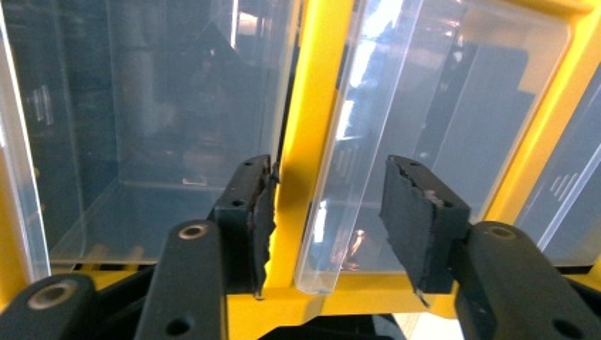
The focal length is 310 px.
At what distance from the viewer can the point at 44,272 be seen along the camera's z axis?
0.318ft

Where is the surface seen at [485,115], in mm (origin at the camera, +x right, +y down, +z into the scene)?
(70, -21, 115)

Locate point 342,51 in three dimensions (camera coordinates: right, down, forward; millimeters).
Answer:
(12, -35, 92)

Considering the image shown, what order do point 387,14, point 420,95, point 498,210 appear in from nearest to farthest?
point 387,14 → point 420,95 → point 498,210

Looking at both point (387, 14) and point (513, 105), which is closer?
point (387, 14)

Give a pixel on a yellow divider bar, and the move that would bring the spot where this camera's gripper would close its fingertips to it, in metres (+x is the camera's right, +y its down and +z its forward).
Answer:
(305, 106), offset (-0.008, -0.027, -0.017)

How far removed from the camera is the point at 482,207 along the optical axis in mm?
132

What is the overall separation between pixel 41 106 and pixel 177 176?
4.2cm

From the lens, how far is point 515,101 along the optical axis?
0.115 metres

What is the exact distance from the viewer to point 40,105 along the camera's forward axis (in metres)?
0.087

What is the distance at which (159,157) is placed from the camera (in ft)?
0.353

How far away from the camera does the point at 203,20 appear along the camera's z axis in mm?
93

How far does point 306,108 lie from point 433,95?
0.047 m

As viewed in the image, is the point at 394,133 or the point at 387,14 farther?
the point at 394,133

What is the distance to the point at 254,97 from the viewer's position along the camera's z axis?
4.08 inches

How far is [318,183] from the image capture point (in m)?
0.110

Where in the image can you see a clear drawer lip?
[339, 176]

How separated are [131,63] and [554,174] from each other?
16.3cm

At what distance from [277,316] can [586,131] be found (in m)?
0.141
